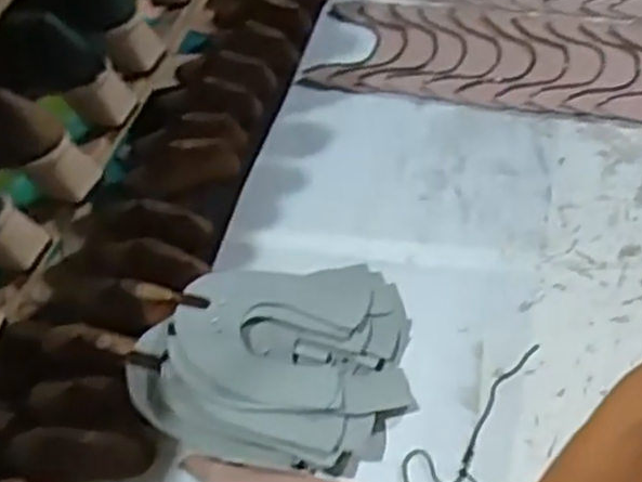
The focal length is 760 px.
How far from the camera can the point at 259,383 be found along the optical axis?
73.7 cm

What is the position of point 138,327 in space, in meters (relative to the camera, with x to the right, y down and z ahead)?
(-0.178, 0.090, 0.848)

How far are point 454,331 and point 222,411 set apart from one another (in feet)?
0.76

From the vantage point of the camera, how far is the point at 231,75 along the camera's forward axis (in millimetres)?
1009

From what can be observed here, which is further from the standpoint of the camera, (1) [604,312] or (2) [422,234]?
(2) [422,234]

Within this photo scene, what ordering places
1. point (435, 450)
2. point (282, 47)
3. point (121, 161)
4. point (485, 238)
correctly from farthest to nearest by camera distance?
point (121, 161) → point (282, 47) → point (485, 238) → point (435, 450)

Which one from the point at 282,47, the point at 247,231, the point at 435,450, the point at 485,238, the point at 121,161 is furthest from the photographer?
the point at 121,161

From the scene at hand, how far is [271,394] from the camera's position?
0.73 metres

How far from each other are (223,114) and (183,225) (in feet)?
0.53

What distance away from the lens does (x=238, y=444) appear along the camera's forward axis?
72.0cm

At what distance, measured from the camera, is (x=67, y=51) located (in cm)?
86.2

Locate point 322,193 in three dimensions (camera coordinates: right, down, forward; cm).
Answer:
(0.6, -5.5, 91.5)

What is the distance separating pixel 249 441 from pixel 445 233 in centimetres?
30.4

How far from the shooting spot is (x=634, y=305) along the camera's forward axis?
728 millimetres

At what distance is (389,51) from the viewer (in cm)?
104.2

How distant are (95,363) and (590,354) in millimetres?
481

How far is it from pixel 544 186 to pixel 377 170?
0.20 m

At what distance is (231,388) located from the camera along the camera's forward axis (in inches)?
28.96

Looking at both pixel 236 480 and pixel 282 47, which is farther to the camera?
pixel 282 47

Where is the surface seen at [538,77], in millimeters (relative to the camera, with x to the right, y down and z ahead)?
(272, -207, 939)

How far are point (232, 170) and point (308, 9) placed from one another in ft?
0.87

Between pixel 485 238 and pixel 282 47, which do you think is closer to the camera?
pixel 485 238

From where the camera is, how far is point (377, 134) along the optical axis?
0.95 metres
